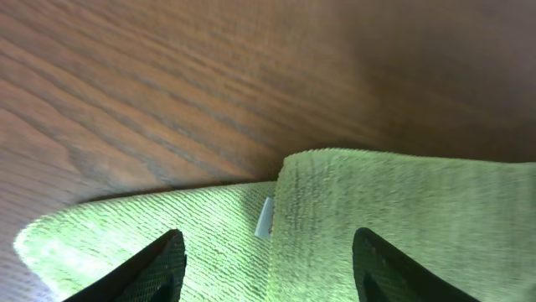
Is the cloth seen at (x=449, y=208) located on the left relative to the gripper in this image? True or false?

false

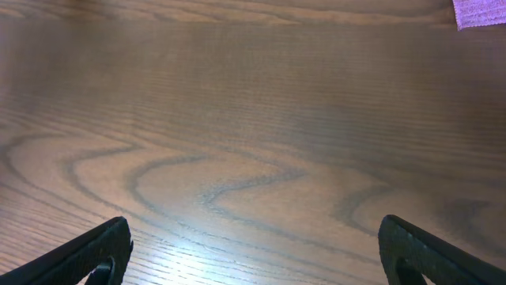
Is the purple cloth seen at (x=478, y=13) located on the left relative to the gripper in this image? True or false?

false

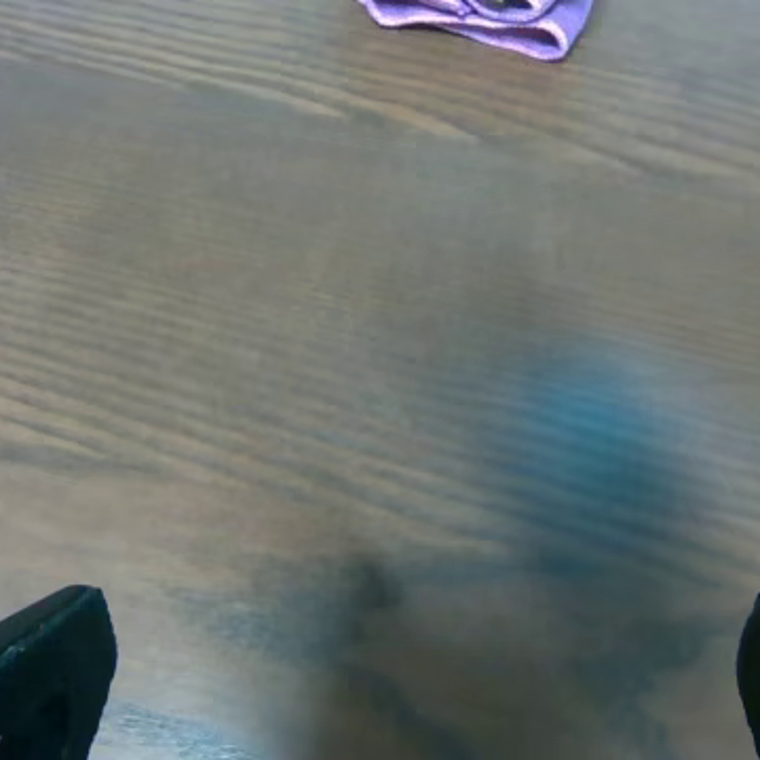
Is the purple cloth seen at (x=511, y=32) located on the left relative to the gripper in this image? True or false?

false

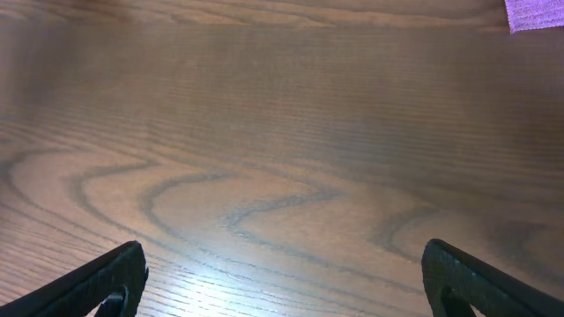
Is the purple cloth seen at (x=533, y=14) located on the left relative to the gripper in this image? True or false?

false

